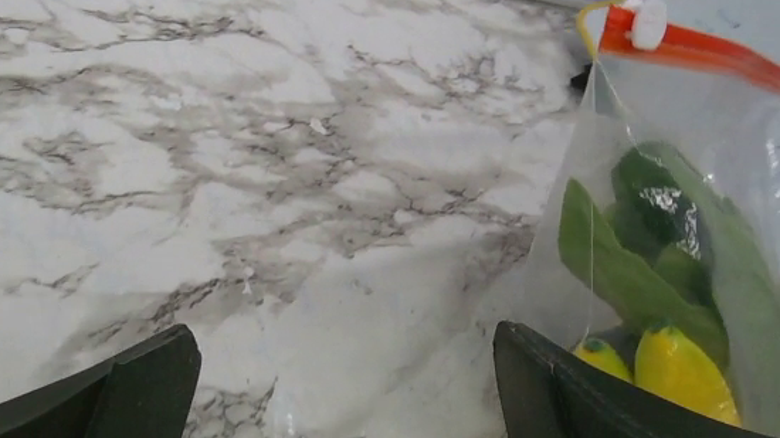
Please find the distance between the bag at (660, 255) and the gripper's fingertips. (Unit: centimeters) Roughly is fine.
13cm

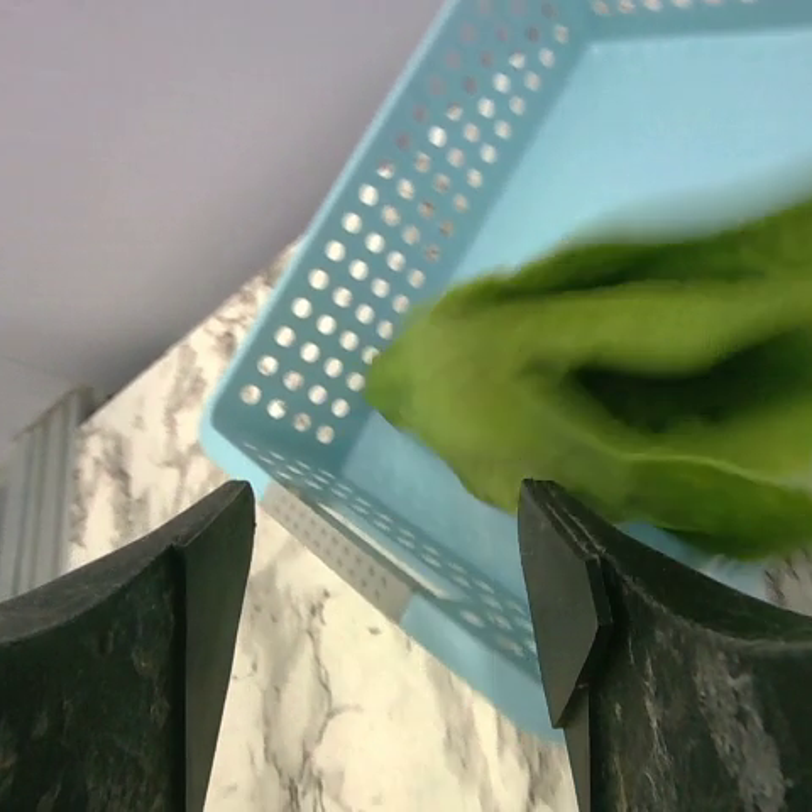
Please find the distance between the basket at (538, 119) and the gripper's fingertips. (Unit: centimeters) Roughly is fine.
27cm

